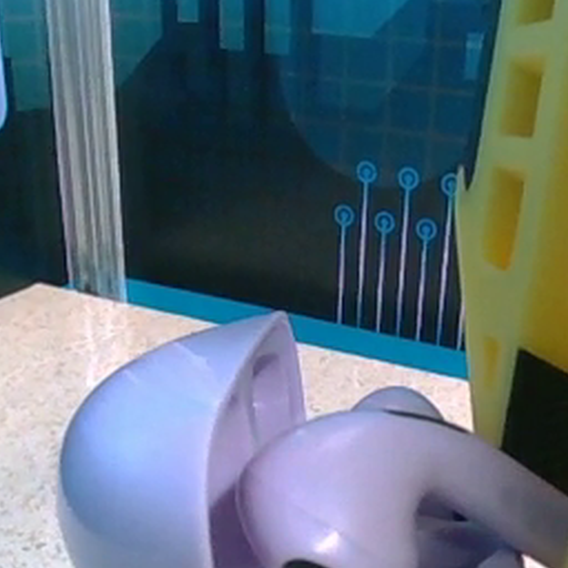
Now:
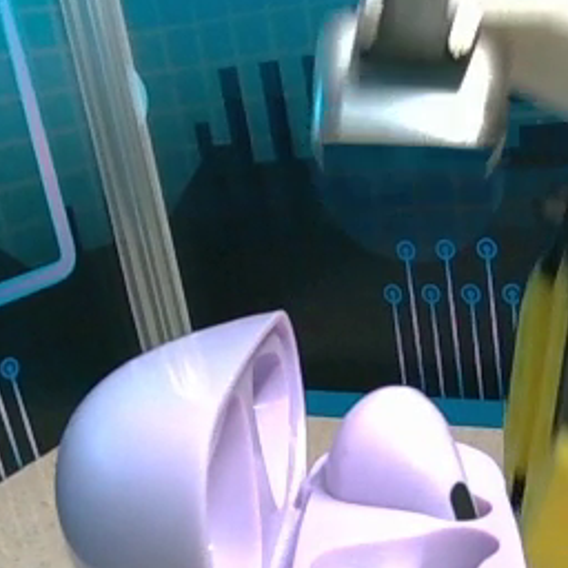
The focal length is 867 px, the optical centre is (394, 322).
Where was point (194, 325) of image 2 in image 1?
[124, 207]
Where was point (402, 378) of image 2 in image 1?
[338, 304]
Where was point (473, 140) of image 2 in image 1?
moved
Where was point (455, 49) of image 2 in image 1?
moved
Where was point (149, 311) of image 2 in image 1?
[79, 188]
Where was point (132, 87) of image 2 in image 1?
out of view
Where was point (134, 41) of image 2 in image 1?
out of view
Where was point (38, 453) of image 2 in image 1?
out of view
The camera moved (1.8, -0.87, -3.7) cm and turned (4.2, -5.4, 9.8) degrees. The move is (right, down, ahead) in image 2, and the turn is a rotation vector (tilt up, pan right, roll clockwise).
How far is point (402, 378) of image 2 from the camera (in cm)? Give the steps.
In image 1: (338, 304)
Lens distortion: small
Corrected for the turn = (338, 304) rotated by (-4.2, 5.4, -9.8) degrees = (423, 370)
Parallax in x = 423 - 402 = 21 px
Pixels from centre = 423 - 394 = 29 px
Depth = (focal length * move right - pixels from centre * move ahead) / parallax = (867 * 1.8 - 29 * (-3.7)) / 21 = (1560.6 - (-107.3)) / 21 = 1667.9 / 21 = 79.4 cm
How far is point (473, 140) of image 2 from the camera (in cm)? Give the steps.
In image 1: it moved, so can't triangulate
Estimated depth: about 17.4 cm
